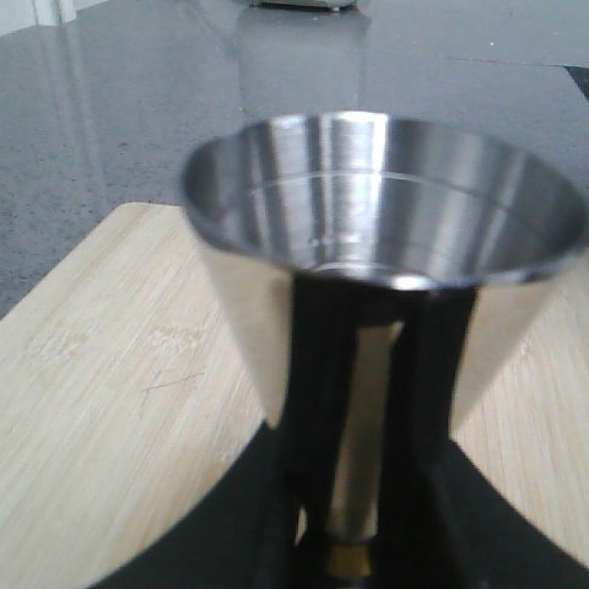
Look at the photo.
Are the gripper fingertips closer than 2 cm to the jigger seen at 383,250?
No.

